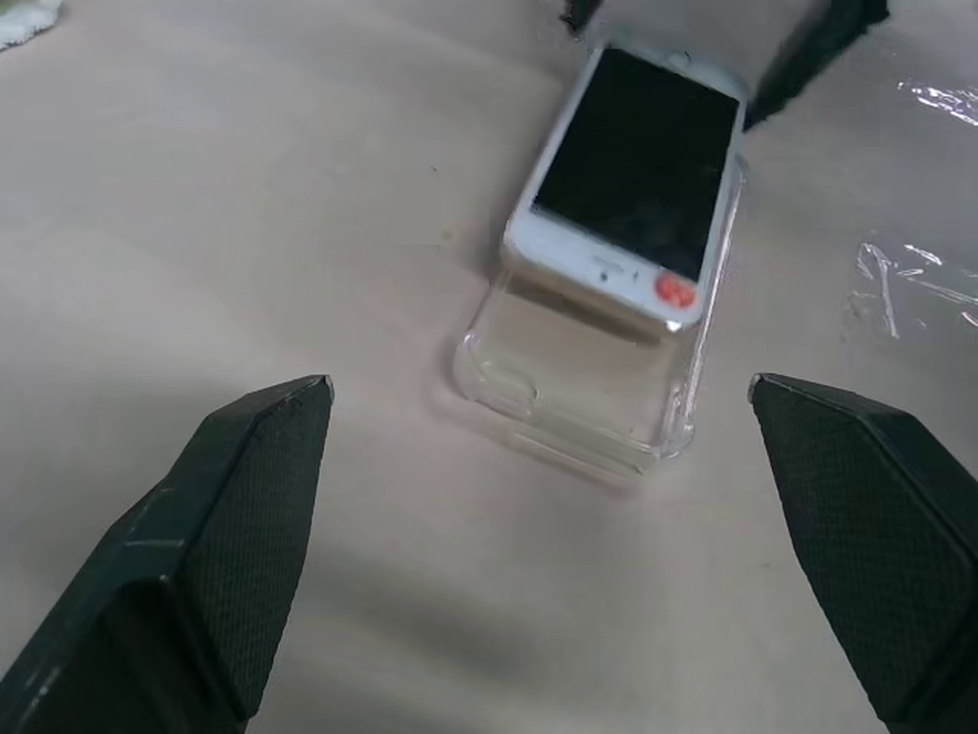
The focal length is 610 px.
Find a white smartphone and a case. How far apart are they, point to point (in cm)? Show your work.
White smartphone: pixel (616, 222), depth ≈ 16.6 cm
Case: pixel (596, 396), depth ≈ 14.9 cm
Difference in the image plane ≈ 4.8 cm
Depth difference = 16.6 - 14.9 = 1.7 cm
Total distance = sqrt(difference in the image plane^2 + depth difference^2) = sqrt(4.8^2 + 1.7^2) = 5.1 cm
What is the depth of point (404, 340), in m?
0.147
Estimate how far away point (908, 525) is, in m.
0.063
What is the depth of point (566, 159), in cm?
17.5
